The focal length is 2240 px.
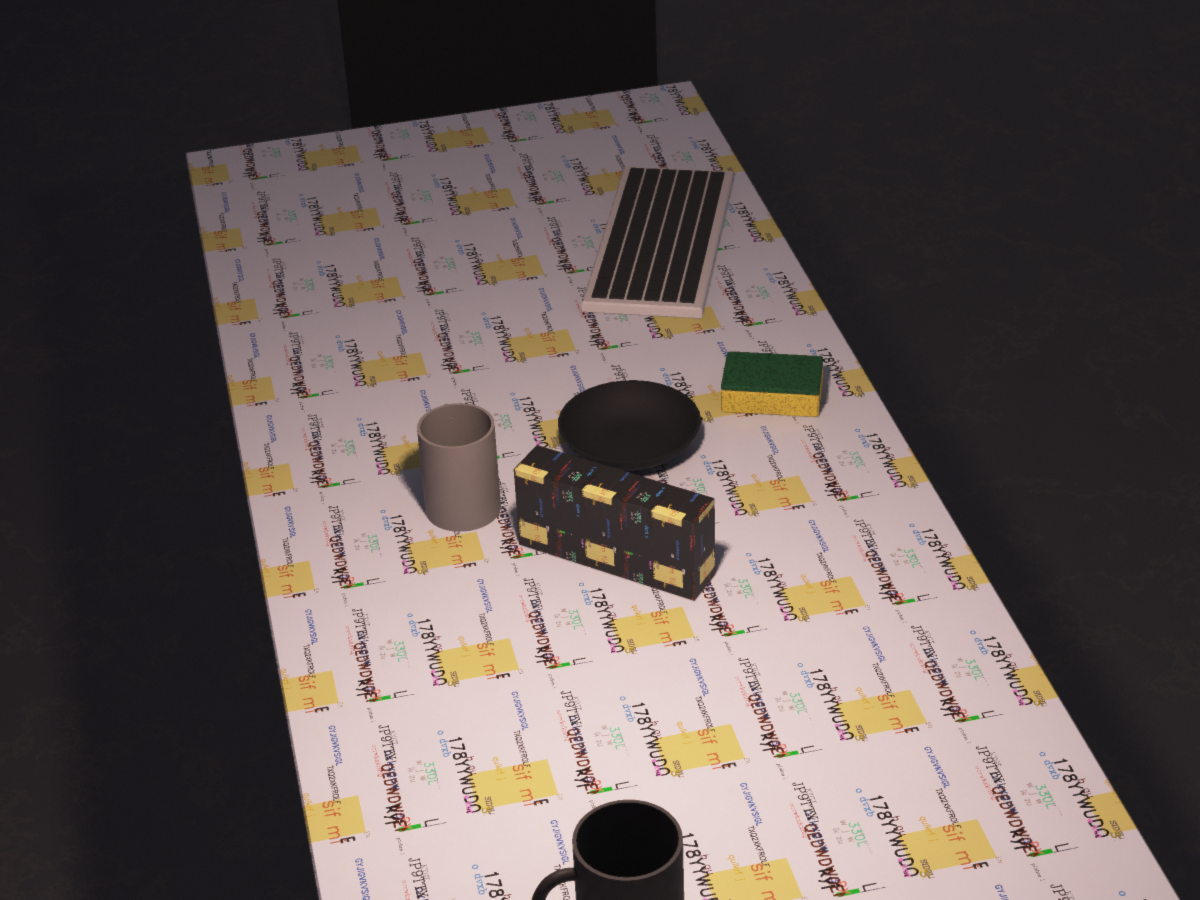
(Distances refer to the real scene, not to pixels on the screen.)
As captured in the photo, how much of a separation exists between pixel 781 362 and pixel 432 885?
2.417 ft

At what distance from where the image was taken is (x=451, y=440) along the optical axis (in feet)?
7.002

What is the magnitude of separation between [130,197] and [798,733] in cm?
260.9

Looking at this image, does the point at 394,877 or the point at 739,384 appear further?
the point at 739,384

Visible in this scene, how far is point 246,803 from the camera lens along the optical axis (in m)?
2.874

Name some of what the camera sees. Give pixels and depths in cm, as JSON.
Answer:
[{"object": "keyboard", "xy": [659, 243], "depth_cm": 249.1}, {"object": "box", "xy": [616, 521], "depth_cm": 201.1}]

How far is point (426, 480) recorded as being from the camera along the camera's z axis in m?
2.097

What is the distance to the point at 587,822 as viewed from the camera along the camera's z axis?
1657 mm

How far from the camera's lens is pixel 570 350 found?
2355 mm

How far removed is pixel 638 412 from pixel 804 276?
32.0cm

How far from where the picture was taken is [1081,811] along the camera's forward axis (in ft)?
5.874

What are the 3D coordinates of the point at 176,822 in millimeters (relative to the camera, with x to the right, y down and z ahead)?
(-538, 474, 2851)

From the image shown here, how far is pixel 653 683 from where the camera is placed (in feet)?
6.338

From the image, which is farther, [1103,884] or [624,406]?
[624,406]

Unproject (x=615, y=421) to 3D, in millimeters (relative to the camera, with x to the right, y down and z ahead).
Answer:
(15, -28, 2240)

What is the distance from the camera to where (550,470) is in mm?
2036

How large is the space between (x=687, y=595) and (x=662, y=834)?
382 millimetres

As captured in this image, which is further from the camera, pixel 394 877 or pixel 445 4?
pixel 445 4
